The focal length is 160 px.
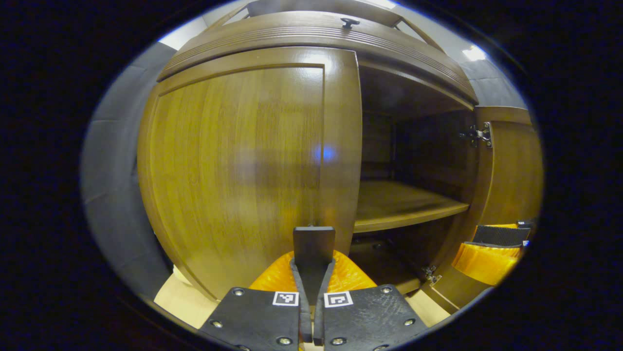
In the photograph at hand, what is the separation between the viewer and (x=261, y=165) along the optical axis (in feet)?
0.38

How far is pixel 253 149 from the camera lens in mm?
113

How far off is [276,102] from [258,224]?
116mm

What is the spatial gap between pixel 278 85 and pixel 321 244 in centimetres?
14.2

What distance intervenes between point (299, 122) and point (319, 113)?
17 mm

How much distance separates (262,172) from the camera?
116 mm

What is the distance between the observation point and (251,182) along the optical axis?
117mm

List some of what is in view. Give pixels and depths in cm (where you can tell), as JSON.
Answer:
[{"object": "dark upright handle", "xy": [314, 241], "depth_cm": 9.8}, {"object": "small knob", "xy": [349, 22]}]

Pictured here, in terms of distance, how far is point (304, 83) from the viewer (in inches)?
4.15

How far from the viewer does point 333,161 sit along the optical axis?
0.11 m

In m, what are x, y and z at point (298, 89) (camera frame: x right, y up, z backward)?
(-0.010, 0.079, -0.106)

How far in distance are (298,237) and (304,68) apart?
15.2 centimetres

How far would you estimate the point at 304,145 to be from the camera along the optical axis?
11.4 centimetres

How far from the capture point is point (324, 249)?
3.87 inches

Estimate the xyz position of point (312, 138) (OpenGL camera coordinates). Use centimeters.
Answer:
(0.1, 3.2, -11.3)
